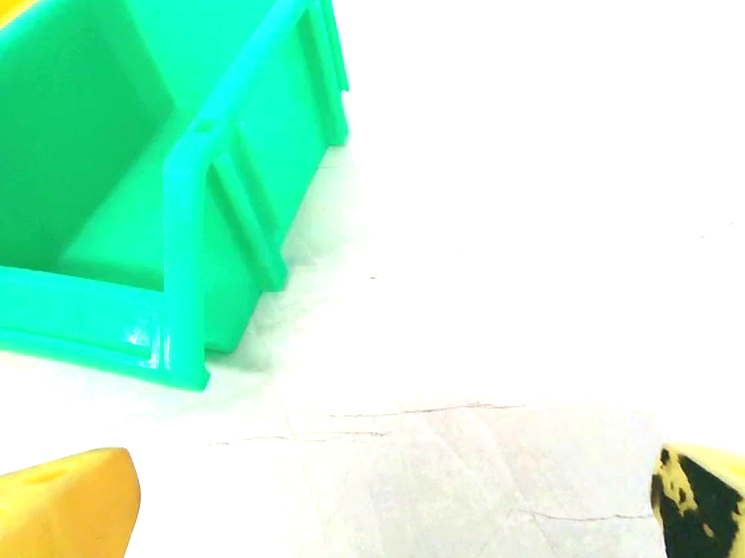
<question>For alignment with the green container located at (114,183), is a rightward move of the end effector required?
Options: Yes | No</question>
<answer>No</answer>
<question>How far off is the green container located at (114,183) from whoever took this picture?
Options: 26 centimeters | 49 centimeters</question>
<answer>26 centimeters</answer>
